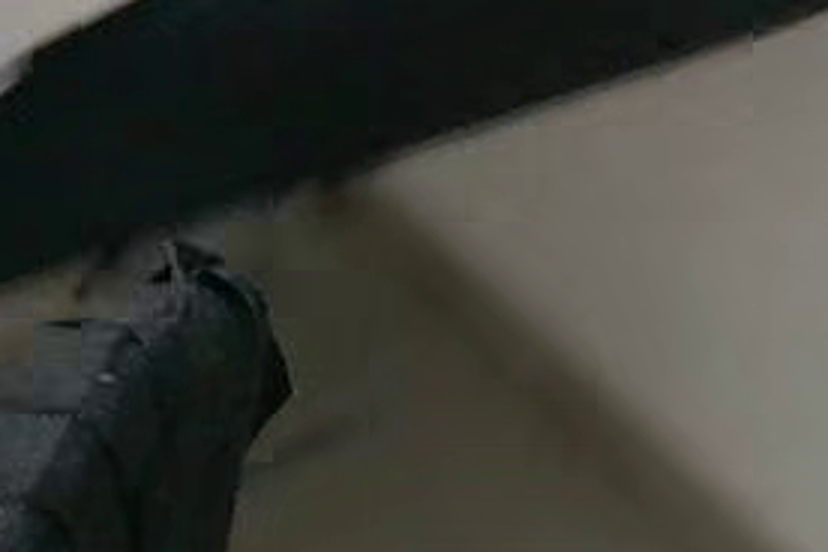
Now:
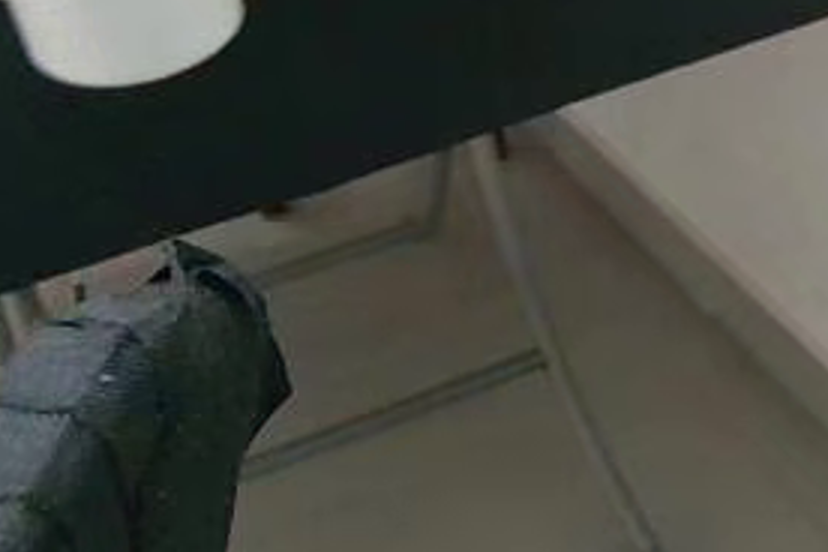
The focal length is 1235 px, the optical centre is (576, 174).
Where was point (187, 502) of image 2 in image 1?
on the gripper
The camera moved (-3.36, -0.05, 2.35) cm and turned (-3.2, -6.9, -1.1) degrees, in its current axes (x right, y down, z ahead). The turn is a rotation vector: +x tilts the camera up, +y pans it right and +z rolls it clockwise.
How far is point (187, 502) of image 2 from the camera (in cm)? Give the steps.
Same point in image 1: it moves with the camera, so can't triangulate
Depth ≈ 8.6 cm
